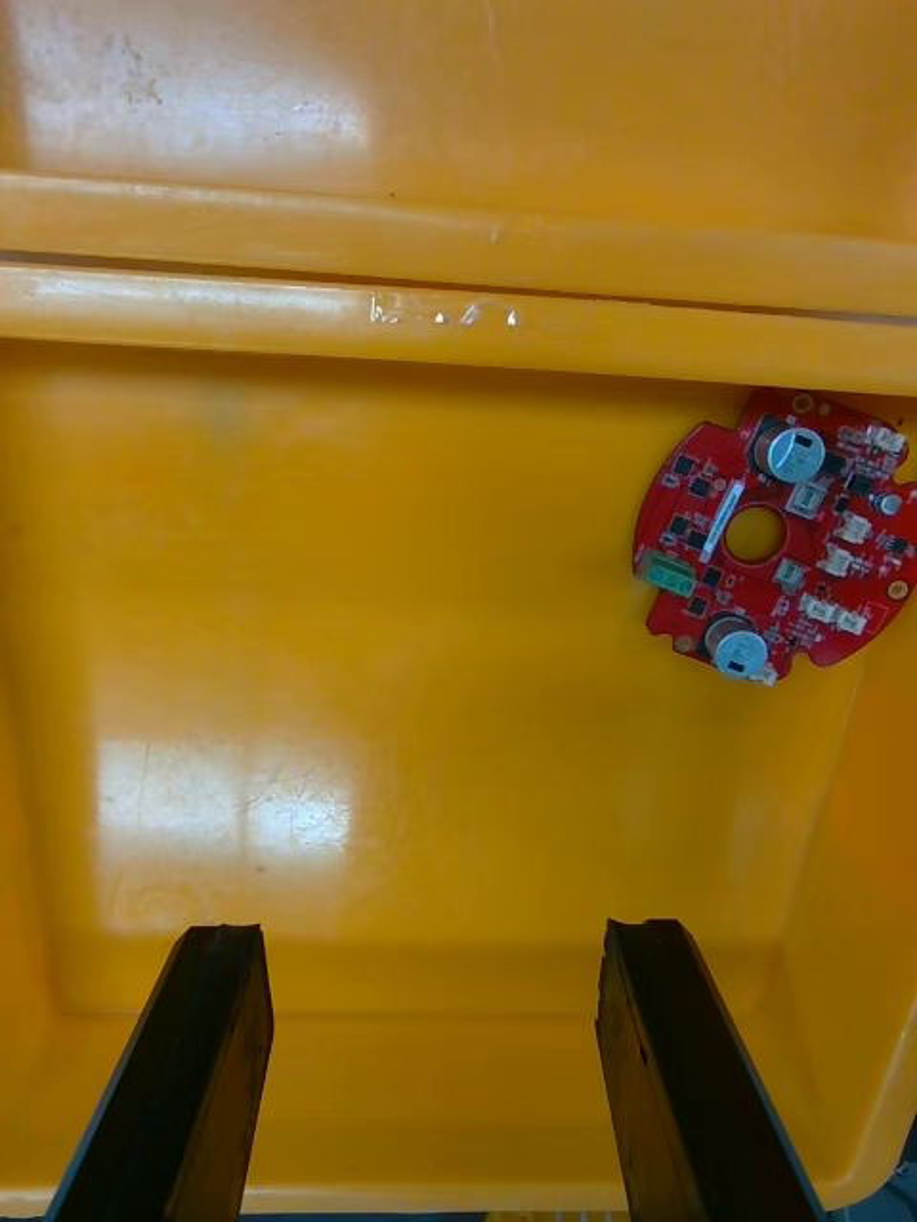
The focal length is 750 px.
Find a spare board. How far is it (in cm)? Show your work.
Location: (776, 562)
Edges: (774, 396), (774, 682)
Size in the image = 682 - 396 = 286 px
Physical size: about 9.3 cm
Depth = focal length * physical size / size in the image = 750 * 9.3 / 286 = 24.4 cm
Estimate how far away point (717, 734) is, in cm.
27.5
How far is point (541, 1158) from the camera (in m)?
0.272
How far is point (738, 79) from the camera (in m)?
0.204
